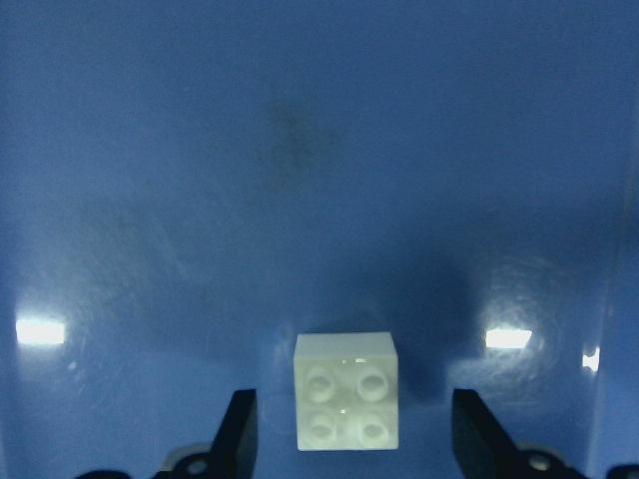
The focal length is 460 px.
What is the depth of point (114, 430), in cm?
18.1
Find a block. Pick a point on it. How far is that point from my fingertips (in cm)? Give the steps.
Where the fingertips would meet: pixel (357, 406), depth ≈ 16.0 cm
Block: pixel (344, 371), depth ≈ 15.0 cm
Ahead = object depth - fingertip depth = 15.0 - 16.0 = -1.0 cm
Right of the fingertips ≈ -0.5 cm
Down from the fingertips ≈ -1.5 cm
Straight-line distance = √(ahead² + right² + down²) = √((-1.0)² + (-0.5)² + (-1.5)²) = 1.9 cm
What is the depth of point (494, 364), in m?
0.169
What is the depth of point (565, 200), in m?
0.156
